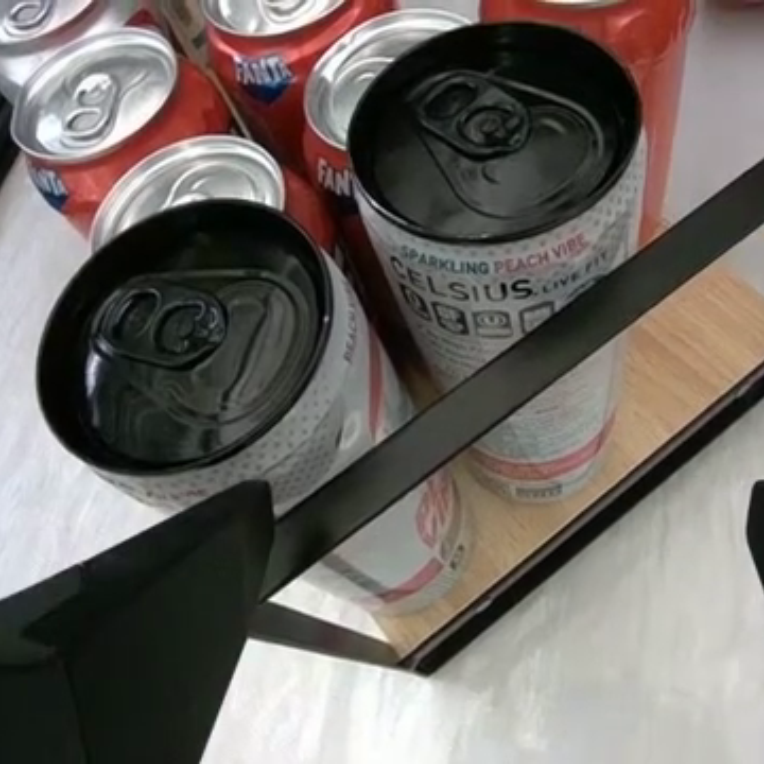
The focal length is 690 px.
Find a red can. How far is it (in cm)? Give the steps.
Position in the image: (215, 166)
Endpoints: (113, 190), (321, 201)
Size in pixels = sqrt((321 - 113)^2 + (201 - 190)^2) = 208 px
Real size ≈ 5.6 cm
Depth = focal length * real size / size in pixels = 690 * 5.6 / 208 = 18.6 cm
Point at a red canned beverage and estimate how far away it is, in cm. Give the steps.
Position in the image: (117, 98)
Endpoints: (30, 172), (184, 62)
Size in pixels = sqrt((184 - 30)^2 + (172 - 62)^2) = 189 px
Real size ≈ 5.6 cm
Depth = focal length * real size / size in pixels = 690 * 5.6 / 189 = 20.4 cm
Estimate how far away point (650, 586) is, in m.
0.274
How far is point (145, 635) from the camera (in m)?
0.071
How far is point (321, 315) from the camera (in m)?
0.118
